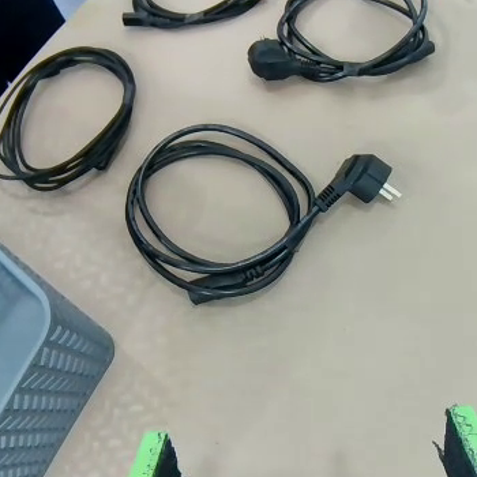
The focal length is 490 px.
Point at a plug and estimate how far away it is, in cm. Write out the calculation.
Position in the image: (363, 175)
Edge pixels: (352, 156), (358, 198)
Span in the image = sqrt((358 - 352)^2 + (198 - 156)^2) = 42 px
Actual span: about 3.5 cm
Distance = focal length * actual span / span in the image = 490 * 3.5 / 42 = 40.8 cm
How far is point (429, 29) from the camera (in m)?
0.47
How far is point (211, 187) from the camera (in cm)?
42.1
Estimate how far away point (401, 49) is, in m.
0.43
